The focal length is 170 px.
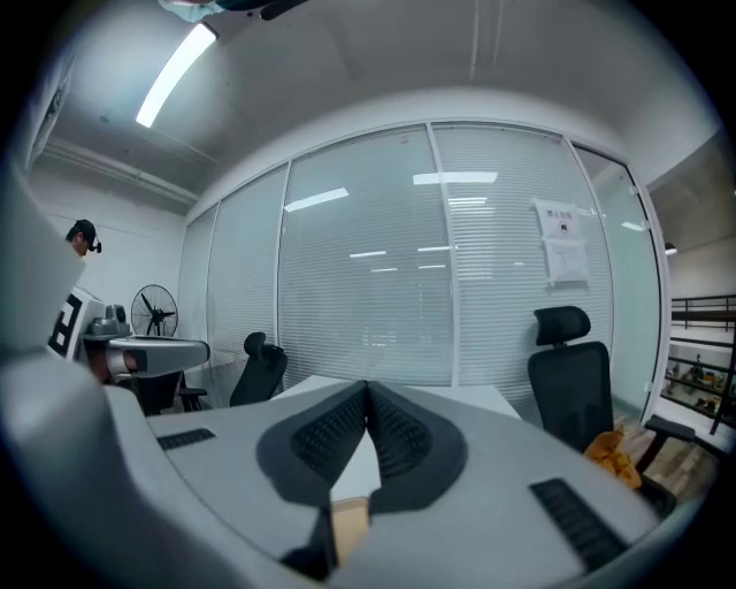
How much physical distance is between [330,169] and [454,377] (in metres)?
1.50

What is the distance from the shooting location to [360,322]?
922 millimetres

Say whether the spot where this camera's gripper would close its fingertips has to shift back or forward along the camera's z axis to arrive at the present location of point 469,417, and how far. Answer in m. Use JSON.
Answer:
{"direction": "back", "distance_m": 0.046}

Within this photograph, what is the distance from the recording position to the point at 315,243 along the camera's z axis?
103.2cm

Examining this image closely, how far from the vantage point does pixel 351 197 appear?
987 millimetres

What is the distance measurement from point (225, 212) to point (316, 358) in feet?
5.76

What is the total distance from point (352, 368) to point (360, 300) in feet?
1.25

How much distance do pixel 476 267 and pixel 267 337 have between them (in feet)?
4.49

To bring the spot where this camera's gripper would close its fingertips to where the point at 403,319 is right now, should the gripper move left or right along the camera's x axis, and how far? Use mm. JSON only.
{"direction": "right", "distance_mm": 171}

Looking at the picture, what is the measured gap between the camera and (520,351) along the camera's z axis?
2.261 ft

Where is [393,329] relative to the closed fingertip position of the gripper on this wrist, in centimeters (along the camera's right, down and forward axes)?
(12.6, 12.1, 76.5)

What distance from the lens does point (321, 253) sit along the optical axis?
1.02 metres

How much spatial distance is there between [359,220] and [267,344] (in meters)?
0.93

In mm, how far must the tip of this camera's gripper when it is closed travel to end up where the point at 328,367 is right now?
959

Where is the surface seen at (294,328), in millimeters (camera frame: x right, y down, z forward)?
(-479, 208, 1038)

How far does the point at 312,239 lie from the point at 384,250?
18.80 inches

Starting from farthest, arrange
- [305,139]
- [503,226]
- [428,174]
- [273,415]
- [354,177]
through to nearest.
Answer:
1. [305,139]
2. [354,177]
3. [428,174]
4. [503,226]
5. [273,415]

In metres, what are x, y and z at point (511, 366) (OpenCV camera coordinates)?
(0.708, 0.356, 0.696)

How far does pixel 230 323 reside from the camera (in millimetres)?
1237

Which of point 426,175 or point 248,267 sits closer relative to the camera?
point 426,175

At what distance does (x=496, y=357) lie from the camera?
0.72m

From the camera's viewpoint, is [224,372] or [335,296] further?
[224,372]

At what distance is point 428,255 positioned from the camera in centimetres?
84.5

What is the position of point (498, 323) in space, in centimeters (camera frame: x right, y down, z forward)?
(62.6, 13.8, 73.2)

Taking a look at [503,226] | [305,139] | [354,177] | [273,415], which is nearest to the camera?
[273,415]

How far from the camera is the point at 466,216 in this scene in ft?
2.63
